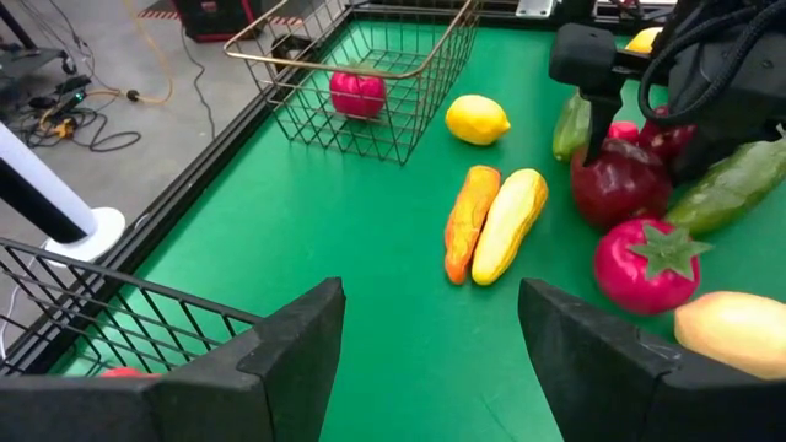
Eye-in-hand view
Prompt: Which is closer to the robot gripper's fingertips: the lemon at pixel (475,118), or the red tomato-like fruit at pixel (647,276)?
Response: The red tomato-like fruit.

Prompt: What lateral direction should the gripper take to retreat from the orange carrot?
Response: Left.

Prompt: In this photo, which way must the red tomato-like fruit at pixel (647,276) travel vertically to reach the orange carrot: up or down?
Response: Up.

